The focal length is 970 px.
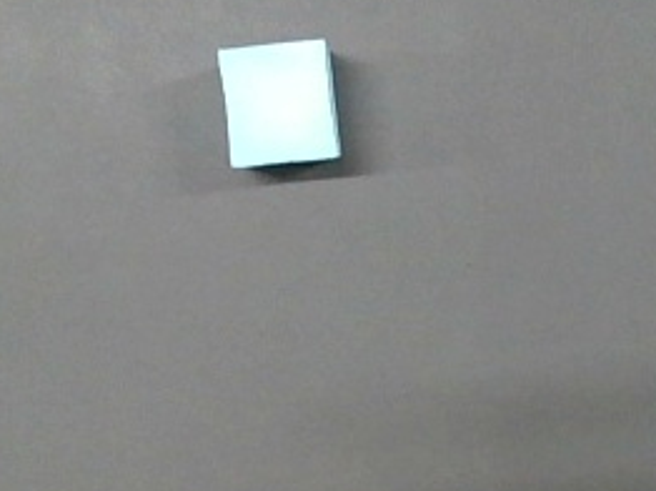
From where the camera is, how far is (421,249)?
1.907 ft

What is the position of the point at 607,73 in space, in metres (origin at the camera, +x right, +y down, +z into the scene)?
(0.163, -0.099, 0.569)

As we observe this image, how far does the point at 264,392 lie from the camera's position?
0.592 m

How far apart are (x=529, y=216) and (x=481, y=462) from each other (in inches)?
6.03

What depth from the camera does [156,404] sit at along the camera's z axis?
59.5 cm

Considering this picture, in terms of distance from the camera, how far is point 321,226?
1.912ft

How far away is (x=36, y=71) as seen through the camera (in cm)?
58.2

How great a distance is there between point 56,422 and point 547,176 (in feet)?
1.095

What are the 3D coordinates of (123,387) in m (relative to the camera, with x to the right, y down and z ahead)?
(-0.125, 0.087, 0.595)

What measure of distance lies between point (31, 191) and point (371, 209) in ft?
0.666

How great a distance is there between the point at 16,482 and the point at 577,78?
420 mm

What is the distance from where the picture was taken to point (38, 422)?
59.9 cm

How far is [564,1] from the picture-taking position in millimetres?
567

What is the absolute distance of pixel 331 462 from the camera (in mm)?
593

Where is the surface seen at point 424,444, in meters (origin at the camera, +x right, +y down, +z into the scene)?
(0.060, 0.123, 0.590)

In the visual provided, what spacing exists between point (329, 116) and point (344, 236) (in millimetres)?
86

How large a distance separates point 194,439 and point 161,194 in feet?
0.496

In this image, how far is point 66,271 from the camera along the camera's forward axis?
1.939 feet
